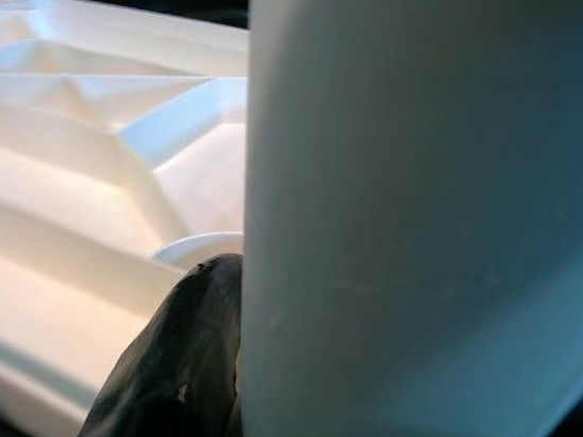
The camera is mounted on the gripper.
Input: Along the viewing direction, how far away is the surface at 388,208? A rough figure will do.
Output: 0.05 m
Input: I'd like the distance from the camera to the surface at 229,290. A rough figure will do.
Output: 0.07 m
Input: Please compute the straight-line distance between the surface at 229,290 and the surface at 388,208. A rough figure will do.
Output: 0.03 m
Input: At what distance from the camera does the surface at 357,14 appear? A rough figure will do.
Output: 0.05 m
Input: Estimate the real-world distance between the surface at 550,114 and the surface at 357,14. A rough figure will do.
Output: 0.02 m
